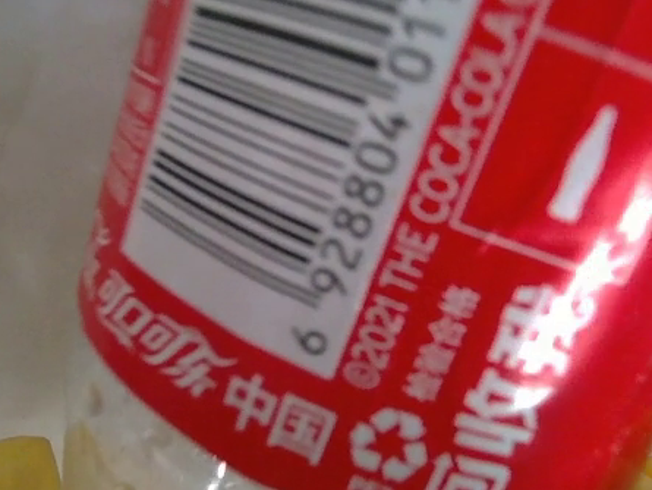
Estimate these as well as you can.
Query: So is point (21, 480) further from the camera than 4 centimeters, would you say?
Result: yes
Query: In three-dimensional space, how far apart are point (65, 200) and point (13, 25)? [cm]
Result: 2.7
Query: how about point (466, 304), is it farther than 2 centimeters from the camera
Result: yes
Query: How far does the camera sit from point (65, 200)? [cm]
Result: 9.4
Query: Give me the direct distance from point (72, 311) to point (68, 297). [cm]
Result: 0.3
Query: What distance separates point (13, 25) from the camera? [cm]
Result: 8.6
